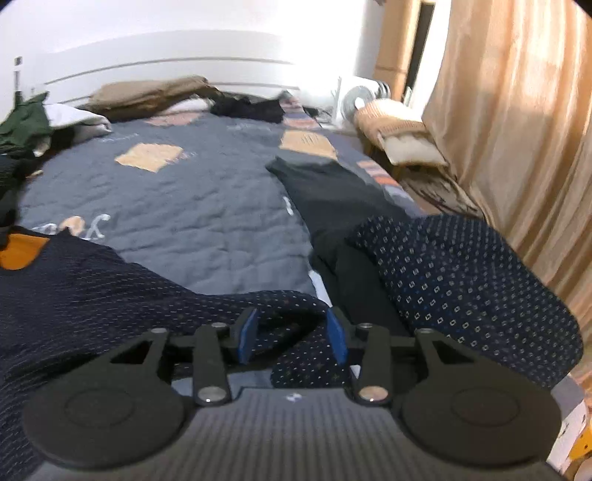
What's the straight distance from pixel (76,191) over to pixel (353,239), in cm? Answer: Roughly 64.8 centimetres in a straight line.
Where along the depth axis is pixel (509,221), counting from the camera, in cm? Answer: 91.2 centimetres from the camera.
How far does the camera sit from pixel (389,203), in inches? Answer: Roughly 21.4 inches.
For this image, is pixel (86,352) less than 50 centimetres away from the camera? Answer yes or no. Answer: yes
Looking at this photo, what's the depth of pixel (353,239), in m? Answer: The depth is 0.320 metres.
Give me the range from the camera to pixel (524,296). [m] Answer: Maybe 0.216 metres.
